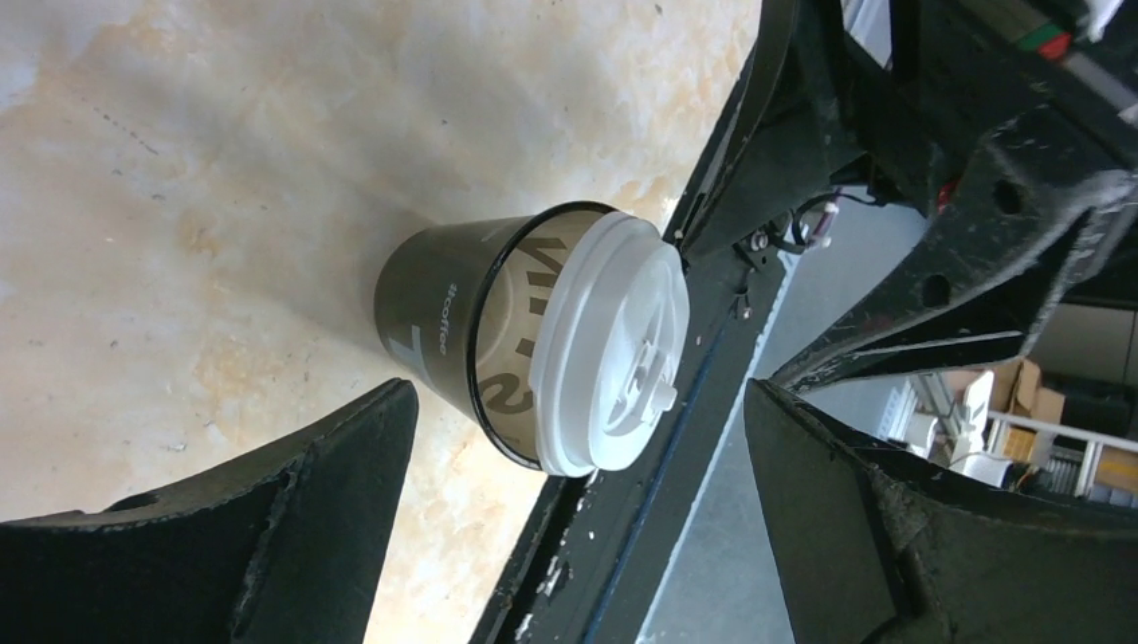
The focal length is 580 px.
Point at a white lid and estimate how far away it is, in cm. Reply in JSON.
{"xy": [613, 325], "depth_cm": 16.6}
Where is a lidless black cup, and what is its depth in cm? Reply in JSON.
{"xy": [467, 278], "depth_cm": 17.5}
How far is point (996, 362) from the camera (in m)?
0.177
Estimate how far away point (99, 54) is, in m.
0.166
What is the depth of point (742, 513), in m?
0.485
